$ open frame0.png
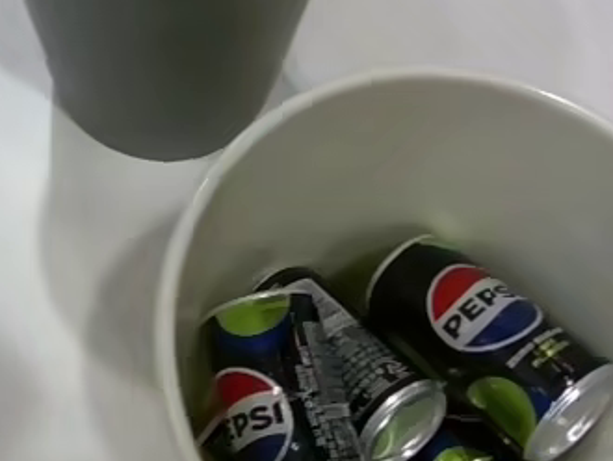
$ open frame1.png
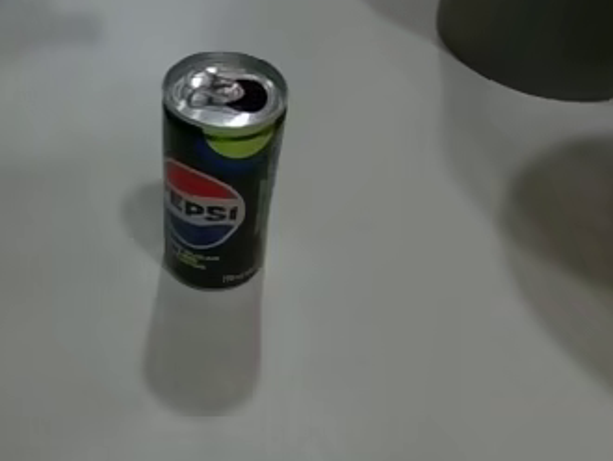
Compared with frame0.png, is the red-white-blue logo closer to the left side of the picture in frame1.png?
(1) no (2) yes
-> (2)
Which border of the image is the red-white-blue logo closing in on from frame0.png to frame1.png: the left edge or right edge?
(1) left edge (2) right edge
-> (1)
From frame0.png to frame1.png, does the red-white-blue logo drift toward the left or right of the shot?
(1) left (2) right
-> (1)
